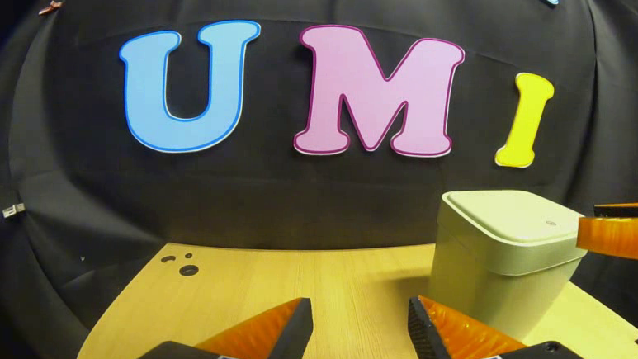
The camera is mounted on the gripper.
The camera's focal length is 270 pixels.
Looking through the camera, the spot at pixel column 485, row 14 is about 42 centimetres away.
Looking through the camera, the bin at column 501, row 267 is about 22 centimetres away.
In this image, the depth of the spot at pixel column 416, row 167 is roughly 57 centimetres.
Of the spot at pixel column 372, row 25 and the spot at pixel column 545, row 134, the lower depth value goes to the spot at pixel column 372, row 25.
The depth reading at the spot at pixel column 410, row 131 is 53 centimetres.
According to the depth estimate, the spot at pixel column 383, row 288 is 51 centimetres from the camera.
